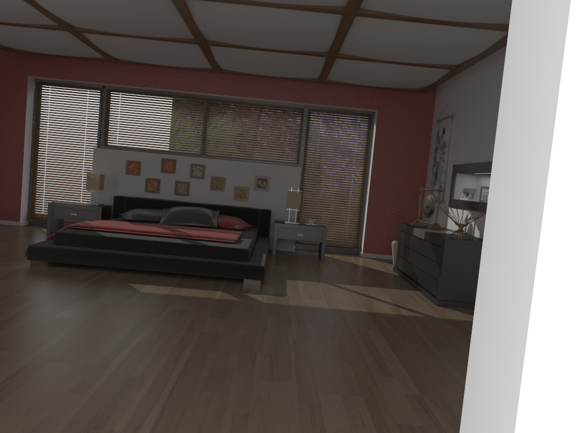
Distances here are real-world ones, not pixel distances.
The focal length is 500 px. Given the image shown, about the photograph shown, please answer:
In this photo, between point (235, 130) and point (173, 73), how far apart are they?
1153 millimetres

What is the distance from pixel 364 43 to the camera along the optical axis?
472 cm

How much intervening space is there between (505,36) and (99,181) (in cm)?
510

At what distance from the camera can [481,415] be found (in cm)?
88

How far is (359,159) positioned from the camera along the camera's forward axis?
23.9 feet

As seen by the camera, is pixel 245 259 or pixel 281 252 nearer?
pixel 245 259

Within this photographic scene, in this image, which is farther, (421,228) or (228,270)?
(421,228)

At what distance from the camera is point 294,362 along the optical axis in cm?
277

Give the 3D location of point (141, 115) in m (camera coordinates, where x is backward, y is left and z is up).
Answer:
(-7.24, 2.14, 1.47)

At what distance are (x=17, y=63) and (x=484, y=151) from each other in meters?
6.21

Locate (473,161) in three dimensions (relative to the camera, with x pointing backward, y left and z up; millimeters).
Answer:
(-5455, -2021, 600)

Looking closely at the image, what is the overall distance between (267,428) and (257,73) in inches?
209

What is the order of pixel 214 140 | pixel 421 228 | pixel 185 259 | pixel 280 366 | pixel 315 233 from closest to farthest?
1. pixel 280 366
2. pixel 185 259
3. pixel 421 228
4. pixel 315 233
5. pixel 214 140

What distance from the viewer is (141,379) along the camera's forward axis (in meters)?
2.36

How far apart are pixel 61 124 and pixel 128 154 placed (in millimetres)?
1196

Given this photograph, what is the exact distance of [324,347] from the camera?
306 centimetres

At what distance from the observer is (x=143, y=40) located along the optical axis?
542 centimetres

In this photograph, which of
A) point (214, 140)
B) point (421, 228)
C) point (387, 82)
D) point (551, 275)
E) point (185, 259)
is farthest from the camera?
point (214, 140)

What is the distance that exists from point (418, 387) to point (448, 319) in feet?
5.21

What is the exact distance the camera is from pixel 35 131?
717 centimetres

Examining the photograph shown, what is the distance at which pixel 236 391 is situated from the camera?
2.32m

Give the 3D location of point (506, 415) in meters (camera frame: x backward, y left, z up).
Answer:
(-0.79, -0.35, -0.31)
